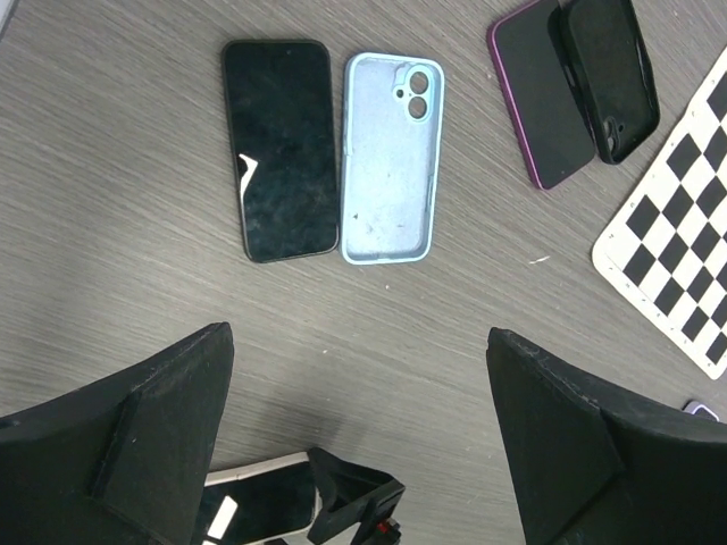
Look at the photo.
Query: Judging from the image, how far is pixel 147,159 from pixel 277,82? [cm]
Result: About 9.7 cm apart.
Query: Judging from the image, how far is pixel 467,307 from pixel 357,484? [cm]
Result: About 17.9 cm apart.
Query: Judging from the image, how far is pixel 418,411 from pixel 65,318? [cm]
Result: About 30.0 cm apart.
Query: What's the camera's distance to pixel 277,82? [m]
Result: It's roughly 0.321 m from the lens.
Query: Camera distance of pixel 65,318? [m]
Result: 0.318 m.
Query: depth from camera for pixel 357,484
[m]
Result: Pixel 357,484 sits about 0.380 m away.
